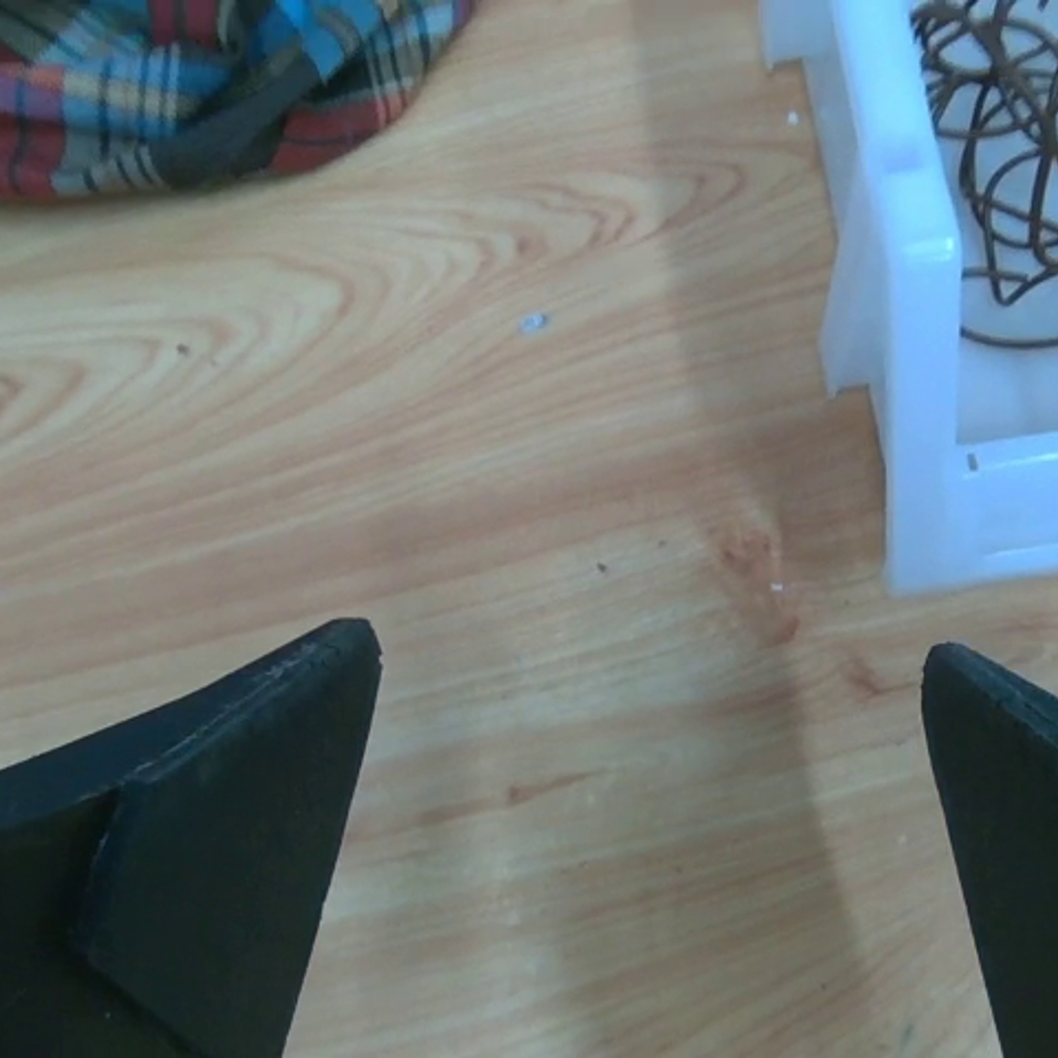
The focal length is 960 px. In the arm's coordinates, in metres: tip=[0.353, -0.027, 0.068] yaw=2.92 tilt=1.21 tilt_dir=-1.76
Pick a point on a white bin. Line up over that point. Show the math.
White bin: at (1043, 483)
Spot straight below the gripper: (675, 710)
Gap right in the image ≈ 0.067 m
Gap up in the image ≈ 0.032 m
Image right, in the arm's axes = (cos(yaw), sin(yaw)) = (cos(2.92), sin(2.92)) = (-0.976, 0.220)
Image up, in the arm's axes = (-sin(yaw), cos(yaw)) = (-0.220, -0.976)
Move = gap right × image right + gap up × image up = 0.067 × (-0.976, 0.220) + 0.032 × (-0.220, -0.976) = (-0.072, -0.016) m
New position = tip + move = (0.353, -0.027) + (-0.072, -0.016) = (0.281, -0.043) m
Length of the move = √((-0.072)² + (-0.016)²) = 0.074 m
Already lined up (within 0.02 m)? 0.074 ≥ 0.02, so no
